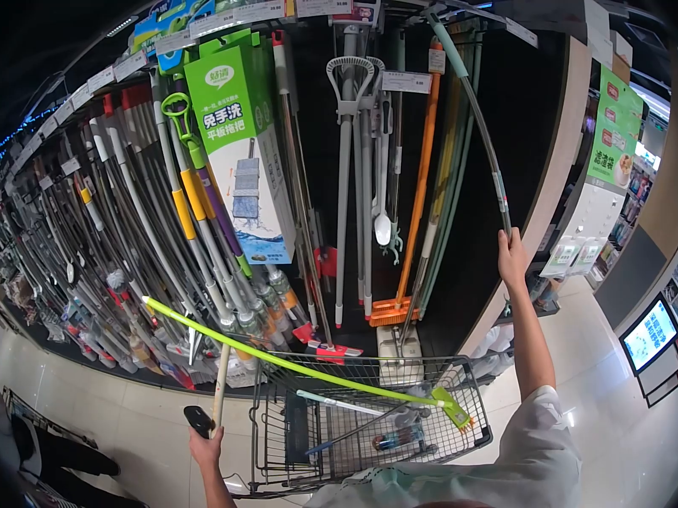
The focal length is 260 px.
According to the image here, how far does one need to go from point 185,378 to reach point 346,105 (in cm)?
159.8

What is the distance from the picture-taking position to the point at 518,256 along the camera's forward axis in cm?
45.8

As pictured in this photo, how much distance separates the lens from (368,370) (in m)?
1.583

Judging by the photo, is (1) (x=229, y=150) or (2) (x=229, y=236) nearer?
(1) (x=229, y=150)

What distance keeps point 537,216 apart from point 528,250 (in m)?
0.100

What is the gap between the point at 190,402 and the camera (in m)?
1.460

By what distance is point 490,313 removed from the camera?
744mm

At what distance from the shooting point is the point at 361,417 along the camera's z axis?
0.960 m

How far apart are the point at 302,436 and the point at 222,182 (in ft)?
2.744

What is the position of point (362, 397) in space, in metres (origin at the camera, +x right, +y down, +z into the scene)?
(0.107, 0.660, 1.069)

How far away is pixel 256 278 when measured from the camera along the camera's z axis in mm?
1051

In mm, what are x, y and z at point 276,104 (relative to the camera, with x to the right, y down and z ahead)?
(-161, -383, 574)

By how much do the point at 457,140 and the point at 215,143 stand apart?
0.682m

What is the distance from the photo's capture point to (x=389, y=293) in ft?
4.257

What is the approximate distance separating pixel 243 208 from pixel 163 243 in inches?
19.59

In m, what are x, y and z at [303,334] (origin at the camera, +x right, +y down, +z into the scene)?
(-0.179, 0.397, 1.241)

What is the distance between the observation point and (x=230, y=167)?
0.506 metres

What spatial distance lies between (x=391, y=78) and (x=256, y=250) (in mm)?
521

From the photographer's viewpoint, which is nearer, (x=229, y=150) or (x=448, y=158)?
(x=229, y=150)

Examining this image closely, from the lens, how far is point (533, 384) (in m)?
0.337
